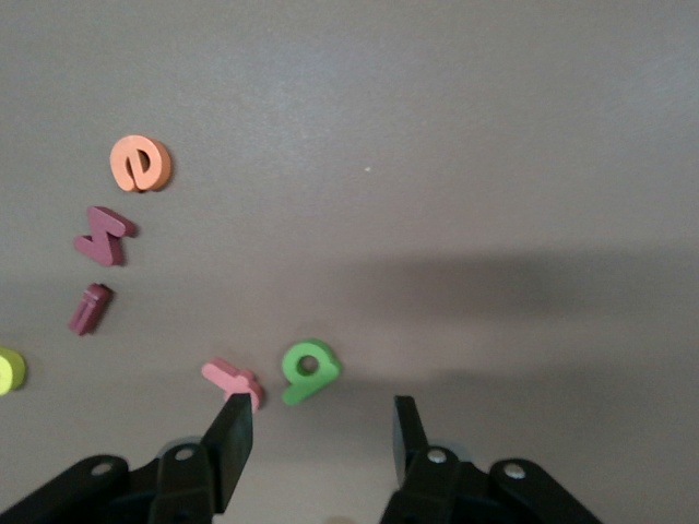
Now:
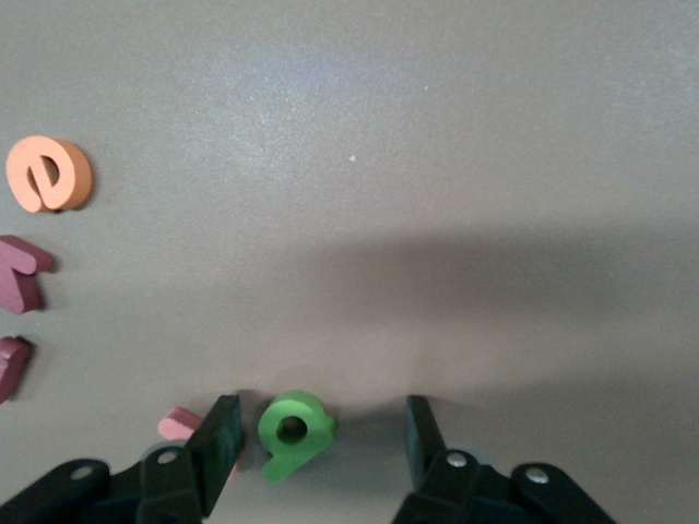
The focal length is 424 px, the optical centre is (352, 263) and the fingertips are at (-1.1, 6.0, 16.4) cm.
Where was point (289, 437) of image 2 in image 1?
[305, 370]
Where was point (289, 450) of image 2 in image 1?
[305, 380]
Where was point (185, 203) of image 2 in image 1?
[239, 192]
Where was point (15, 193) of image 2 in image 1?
[115, 176]
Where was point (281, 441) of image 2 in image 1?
[298, 373]
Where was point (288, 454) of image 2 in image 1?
[304, 383]
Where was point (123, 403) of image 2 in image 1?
[178, 342]
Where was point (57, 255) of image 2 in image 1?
[138, 225]
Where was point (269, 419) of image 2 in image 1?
[290, 357]
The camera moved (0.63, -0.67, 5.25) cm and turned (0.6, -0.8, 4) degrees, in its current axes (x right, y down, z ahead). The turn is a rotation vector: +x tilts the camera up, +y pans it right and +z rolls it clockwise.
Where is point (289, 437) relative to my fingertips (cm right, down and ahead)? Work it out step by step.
Match in image 1: (305, 370)
Lens distortion: small
Without the rotation = (305, 370) rotated by (-0.6, 0.8, -4) degrees = (319, 377)
Disparity in y = 377 - 437 = -60 px
Pixels from centre = 377 - 263 = 114 px
Depth = (focal length * move down - pixels from centre * move ahead) / disparity = (424 * (-0.67) - 114 * 5.25) / (-60) = (-284.08 - 598.5) / (-60) = -882.58 / (-60) = 14.7 cm
Right of the camera = (x - centre x) * depth / focal length = (289 - 352) * 14.7 / 424 = -2.2 cm
Down from the camera = (y - centre y) * depth / focal length = (437 - 263) * 14.7 / 424 = 6.0 cm
Offset = (right, down, depth) - fingertips = (-2.2, 6.0, 14.7) - (-1.1, 6.0, 16.4) = (-1.1, 0.0, -1.7) cm
Would the fingertips close on that exact spot? yes
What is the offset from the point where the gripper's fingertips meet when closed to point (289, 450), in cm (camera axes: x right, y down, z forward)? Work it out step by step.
Match in image 1: (305, 380)
Lens distortion: small
Without the rotation = (305, 380) rotated by (-0.6, 0.8, -4) degrees = (319, 387)
Disparity in y = 387 - 450 = -63 px
Pixels from centre = 387 - 263 = 124 px
Depth = (focal length * move down - pixels from centre * move ahead) / disparity = (424 * (-0.67) - 124 * 5.25) / (-63) = (-284.08 - 651) / (-63) = -935.08 / (-63) = 14.8 cm
Right of the camera = (x - centre x) * depth / focal length = (289 - 352) * 14.8 / 424 = -2.2 cm
Down from the camera = (y - centre y) * depth / focal length = (450 - 263) * 14.8 / 424 = 6.5 cm
Offset = (right, down, depth) - fingertips = (-2.2, 6.5, 14.8) - (-1.1, 6.0, 16.4) = (-1.1, 0.5, -1.6) cm
Would the fingertips close on that exact spot? yes
